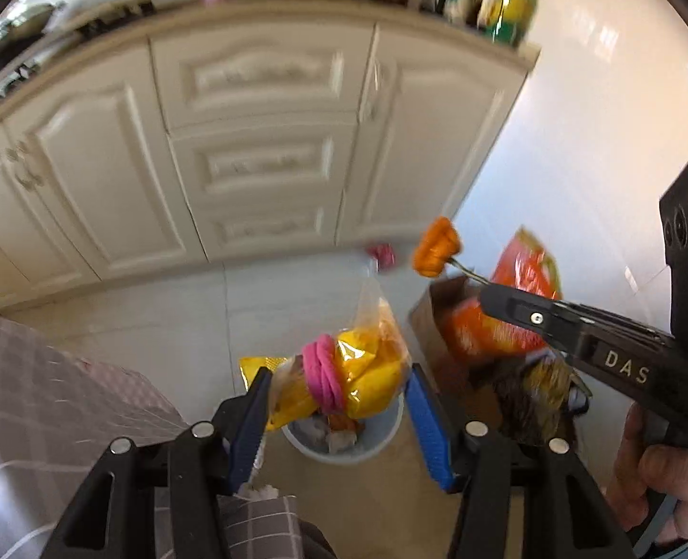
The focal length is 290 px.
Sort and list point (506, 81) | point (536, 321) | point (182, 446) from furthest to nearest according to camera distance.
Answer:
point (506, 81)
point (536, 321)
point (182, 446)

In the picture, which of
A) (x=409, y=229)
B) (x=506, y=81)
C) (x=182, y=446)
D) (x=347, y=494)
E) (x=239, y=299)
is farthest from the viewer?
(x=409, y=229)

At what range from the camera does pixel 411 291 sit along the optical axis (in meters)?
0.980

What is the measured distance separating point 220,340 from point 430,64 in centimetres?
88.3

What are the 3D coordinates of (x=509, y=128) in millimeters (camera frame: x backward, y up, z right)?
(-614, 407, 438)

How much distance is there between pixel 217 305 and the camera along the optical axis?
0.845 meters

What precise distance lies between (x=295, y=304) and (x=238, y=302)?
17.7 centimetres

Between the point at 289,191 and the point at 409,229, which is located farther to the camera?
the point at 409,229

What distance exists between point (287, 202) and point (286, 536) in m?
0.701

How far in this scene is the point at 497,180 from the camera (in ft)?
2.351

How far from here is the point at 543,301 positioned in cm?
12.1

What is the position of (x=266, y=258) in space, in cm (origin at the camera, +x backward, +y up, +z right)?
(-94.4, 7.0, -25.4)

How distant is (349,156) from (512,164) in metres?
0.433

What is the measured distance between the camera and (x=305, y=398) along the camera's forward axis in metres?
0.105

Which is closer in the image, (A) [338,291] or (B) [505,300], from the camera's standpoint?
(B) [505,300]

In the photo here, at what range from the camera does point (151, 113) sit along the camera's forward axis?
1.343 ft

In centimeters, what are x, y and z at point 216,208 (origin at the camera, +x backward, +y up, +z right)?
(-67.4, 18.3, -31.8)

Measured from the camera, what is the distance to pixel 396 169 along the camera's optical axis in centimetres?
71.9

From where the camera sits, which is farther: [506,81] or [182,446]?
[506,81]

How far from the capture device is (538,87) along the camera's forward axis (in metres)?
0.471

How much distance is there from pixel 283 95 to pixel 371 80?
17.7 cm

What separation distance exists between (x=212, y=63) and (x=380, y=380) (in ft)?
1.835

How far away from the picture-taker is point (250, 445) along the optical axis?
0.074 meters
